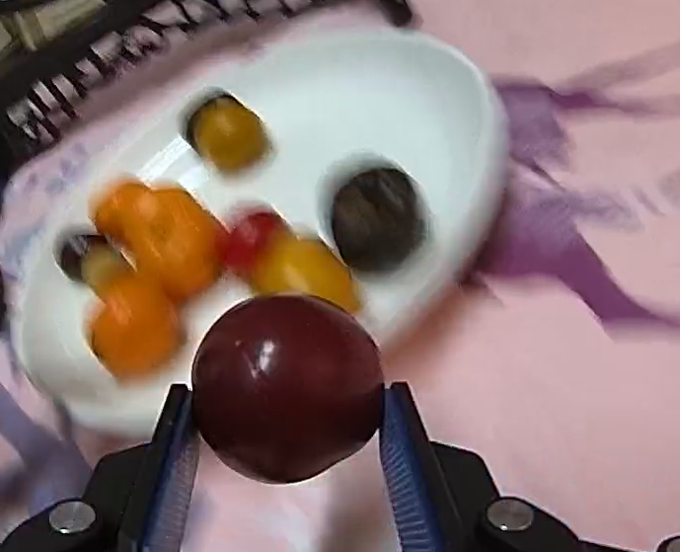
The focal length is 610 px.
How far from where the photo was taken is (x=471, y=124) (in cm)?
24.9

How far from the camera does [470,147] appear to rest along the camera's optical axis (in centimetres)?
24.4

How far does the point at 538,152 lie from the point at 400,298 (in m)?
0.114

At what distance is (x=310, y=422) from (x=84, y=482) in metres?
0.170

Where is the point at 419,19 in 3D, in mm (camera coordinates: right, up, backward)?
(56, 171, -380)

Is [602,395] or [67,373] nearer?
[602,395]

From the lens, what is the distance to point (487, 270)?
0.230 m

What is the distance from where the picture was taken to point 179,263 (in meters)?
0.255

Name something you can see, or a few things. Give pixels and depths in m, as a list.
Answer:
- red plum [288,389]: 0.116 m

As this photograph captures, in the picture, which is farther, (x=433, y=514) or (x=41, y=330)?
(x=41, y=330)

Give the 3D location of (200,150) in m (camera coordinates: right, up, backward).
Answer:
(-0.077, 0.070, -0.329)

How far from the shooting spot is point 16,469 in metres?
0.255

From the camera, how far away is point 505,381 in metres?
0.198

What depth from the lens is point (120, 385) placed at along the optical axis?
0.254 metres

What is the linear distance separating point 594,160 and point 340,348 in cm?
17.3

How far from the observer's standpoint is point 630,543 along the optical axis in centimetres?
14.7

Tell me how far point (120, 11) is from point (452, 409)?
38.6 centimetres

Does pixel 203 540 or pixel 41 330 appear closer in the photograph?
pixel 203 540
